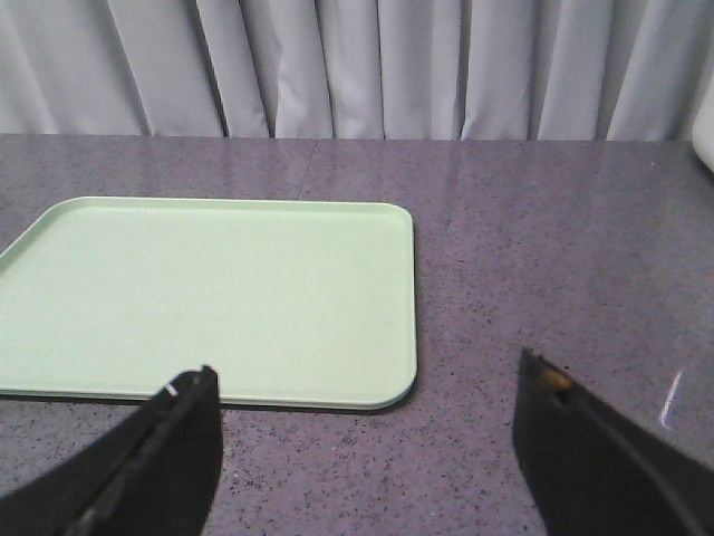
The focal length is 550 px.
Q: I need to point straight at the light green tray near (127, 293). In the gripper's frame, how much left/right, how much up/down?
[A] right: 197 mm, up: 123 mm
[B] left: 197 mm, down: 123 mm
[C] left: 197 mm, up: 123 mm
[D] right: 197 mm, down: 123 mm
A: [B] left: 197 mm, down: 123 mm
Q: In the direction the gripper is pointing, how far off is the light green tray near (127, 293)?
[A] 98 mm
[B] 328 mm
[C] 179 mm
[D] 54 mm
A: [B] 328 mm
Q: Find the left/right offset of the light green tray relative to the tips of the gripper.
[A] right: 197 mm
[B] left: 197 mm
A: [B] left: 197 mm
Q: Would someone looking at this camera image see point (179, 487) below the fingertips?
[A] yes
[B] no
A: [A] yes
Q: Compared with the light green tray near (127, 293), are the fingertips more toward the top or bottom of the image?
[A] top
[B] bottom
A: [B] bottom
